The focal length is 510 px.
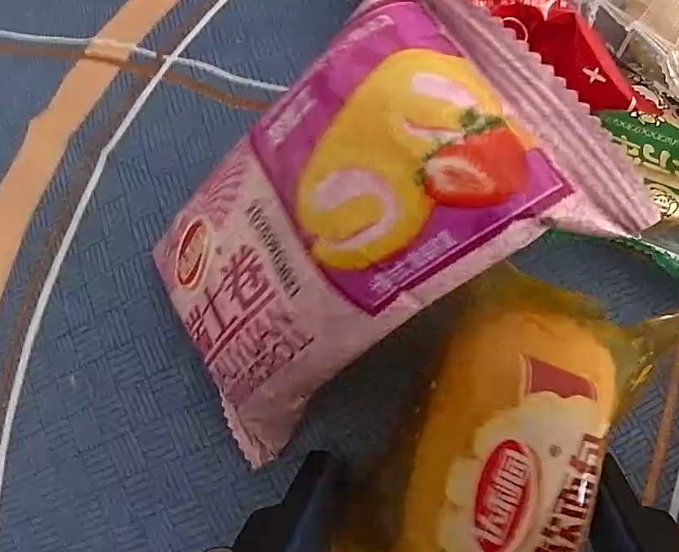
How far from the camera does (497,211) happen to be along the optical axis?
0.073 meters

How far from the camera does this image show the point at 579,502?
2.89 inches

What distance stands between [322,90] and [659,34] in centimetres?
9.5

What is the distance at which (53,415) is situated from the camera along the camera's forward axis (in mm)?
129

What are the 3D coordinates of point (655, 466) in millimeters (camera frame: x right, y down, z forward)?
(84, 51, 110)

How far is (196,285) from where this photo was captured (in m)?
0.111

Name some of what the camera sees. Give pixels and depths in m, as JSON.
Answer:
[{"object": "desk", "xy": [47, 229], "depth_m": 0.147}, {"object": "yellow bread packet", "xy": [500, 500], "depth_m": 0.075}, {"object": "pink roll packet", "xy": [369, 204], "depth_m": 0.079}]

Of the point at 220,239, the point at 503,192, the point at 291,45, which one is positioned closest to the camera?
the point at 503,192

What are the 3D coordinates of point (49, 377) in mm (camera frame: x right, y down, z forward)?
(-89, 27, 133)

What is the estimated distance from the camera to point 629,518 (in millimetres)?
73

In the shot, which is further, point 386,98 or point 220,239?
point 220,239

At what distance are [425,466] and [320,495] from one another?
2.5 cm

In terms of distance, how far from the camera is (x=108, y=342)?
0.439 ft

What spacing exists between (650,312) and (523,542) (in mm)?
85

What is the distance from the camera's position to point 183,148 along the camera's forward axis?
0.494 feet

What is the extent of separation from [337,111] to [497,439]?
0.062 meters

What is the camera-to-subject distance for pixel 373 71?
0.080 m

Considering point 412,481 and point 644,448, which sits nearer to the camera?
point 412,481
